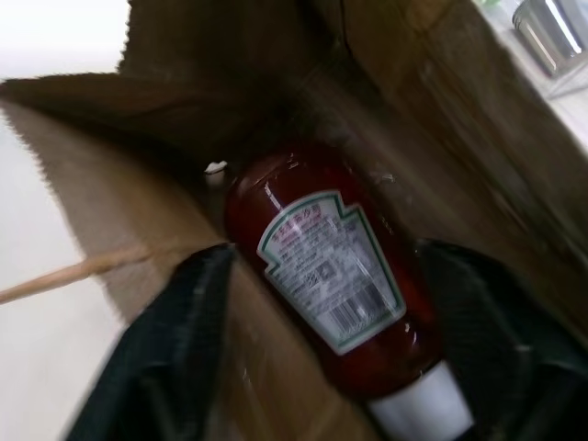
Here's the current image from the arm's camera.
- Estimate how far pixel 341,352 lies from pixel 130,268 in the physical scene. Tell me briefly.
- The direct distance between pixel 130,268 and pixel 341,352 works out to 2.9 inches.
- Can you see the red bottle? Yes or no?
- Yes
